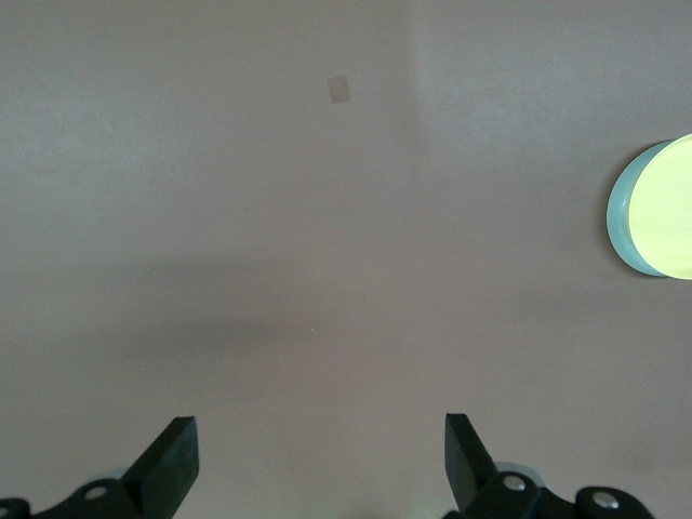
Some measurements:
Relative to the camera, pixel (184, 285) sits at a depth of 22.5 inches.
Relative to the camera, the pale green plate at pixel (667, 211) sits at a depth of 20.6 inches.
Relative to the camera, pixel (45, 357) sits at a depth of 23.3 inches.
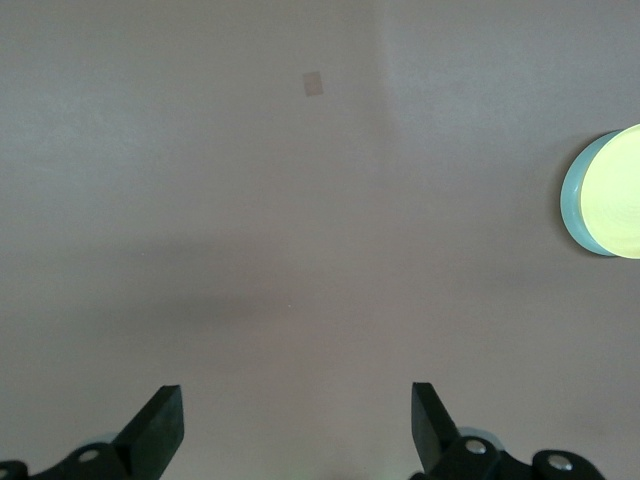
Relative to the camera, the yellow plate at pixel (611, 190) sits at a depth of 20.6 inches.
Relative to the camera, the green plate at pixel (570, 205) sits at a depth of 21.4 inches.
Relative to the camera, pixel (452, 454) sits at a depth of 4.0 inches.
